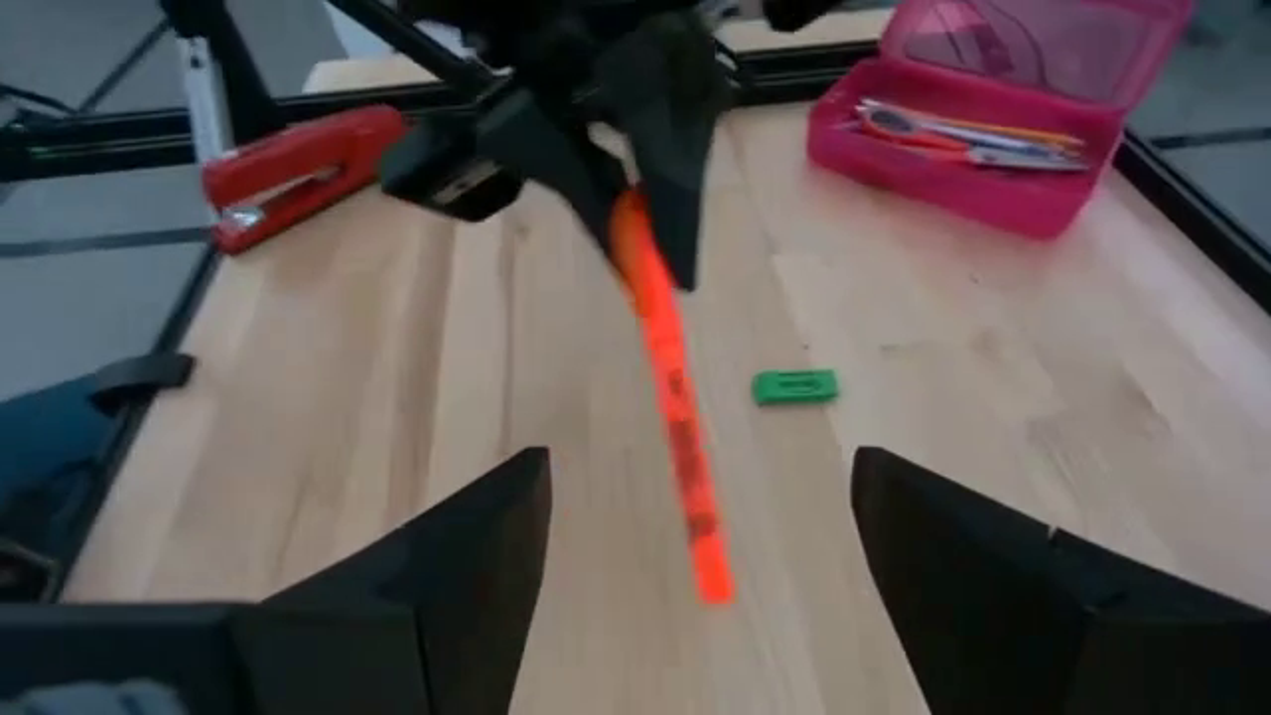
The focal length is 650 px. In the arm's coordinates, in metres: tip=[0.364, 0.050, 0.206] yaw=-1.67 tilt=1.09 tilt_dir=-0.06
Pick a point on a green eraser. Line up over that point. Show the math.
Green eraser: pixel (783, 386)
Where the gripper would land: below the picture
Gap right in the picture ≈ 0.060 m
Gap up in the picture ≈ 0.187 m
Picture right, in the arm's axes = (cos(yaw), sin(yaw)) = (cos(-1.67), sin(-1.67)) = (-0.099, -0.995)
Picture up, in the arm's axes = (-sin(yaw), cos(yaw)) = (0.995, -0.099)
Move = gap right × picture right + gap up × picture up = 0.060 × (-0.099, -0.995) + 0.187 × (0.995, -0.099) = (0.180, -0.078) m
Target = tip + move = (0.364, 0.050) + (0.180, -0.078) = (0.544, -0.028) m
Distance to move = √(0.180² + (-0.078)²) = 0.196 m
Lined up before the move (within 0.02 m)? 0.196 ≥ 0.02, so no
